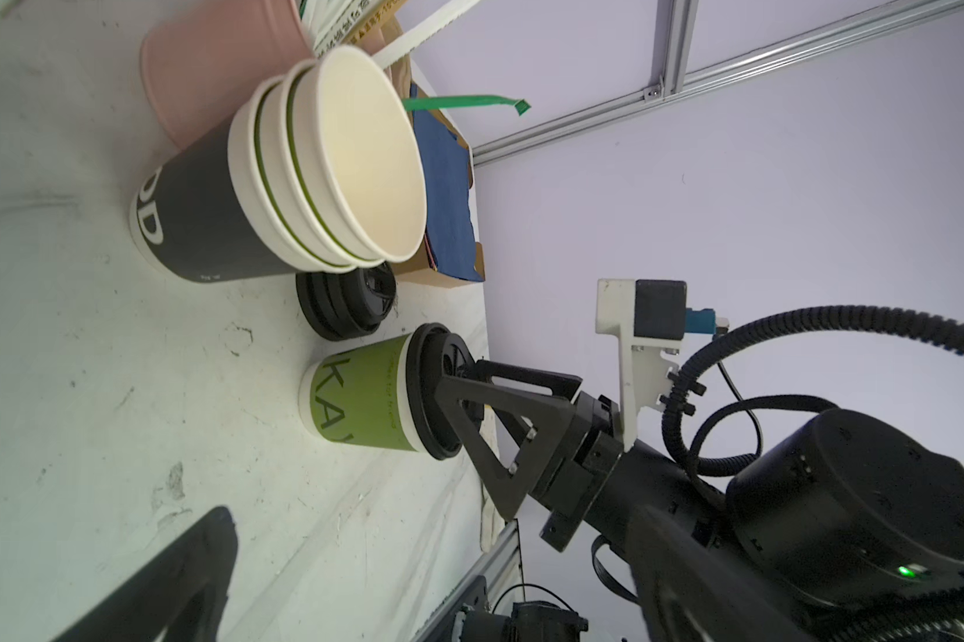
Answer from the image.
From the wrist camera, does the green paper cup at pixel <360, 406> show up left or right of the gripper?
left
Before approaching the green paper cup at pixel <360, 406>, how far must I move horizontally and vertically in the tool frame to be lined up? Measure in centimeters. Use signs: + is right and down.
(-5.4, 9.1)
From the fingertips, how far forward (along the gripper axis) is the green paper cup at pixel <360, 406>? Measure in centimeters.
15.1
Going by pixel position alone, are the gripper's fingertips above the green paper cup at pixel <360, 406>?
no
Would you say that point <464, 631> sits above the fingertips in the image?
no
